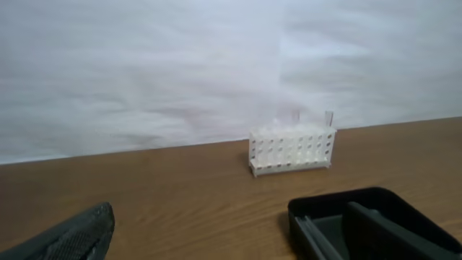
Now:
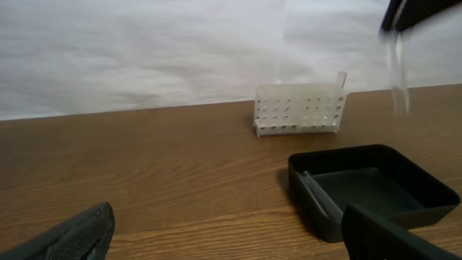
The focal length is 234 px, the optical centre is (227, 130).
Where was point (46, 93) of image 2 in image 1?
[50, 137]
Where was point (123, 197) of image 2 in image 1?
[124, 248]
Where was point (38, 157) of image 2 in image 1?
[39, 205]
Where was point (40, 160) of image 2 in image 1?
[41, 208]
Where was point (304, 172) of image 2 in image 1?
[305, 216]
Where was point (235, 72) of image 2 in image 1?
[233, 113]
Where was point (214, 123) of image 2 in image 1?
[214, 163]
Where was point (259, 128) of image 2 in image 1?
[256, 168]
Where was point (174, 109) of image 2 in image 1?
[174, 149]
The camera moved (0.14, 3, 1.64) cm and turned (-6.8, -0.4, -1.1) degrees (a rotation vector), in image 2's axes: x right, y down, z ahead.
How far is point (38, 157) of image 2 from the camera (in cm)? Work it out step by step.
Match in image 1: (39, 205)
Lens distortion: small
With the camera's turn undone = (39, 205) rotated by (6.8, 0.4, 1.1) degrees = (46, 172)
Shift in y = 172 - 157 = 15 px
Pixels from centre = 172 - 130 = 42 px
Depth = (focal length · move down - pixels from centre · move ahead) / shift = (234 · 3 - 42 · 1.64) / 15 = (702 - 68.88) / 15 = 633.12 / 15 = 42.2 cm
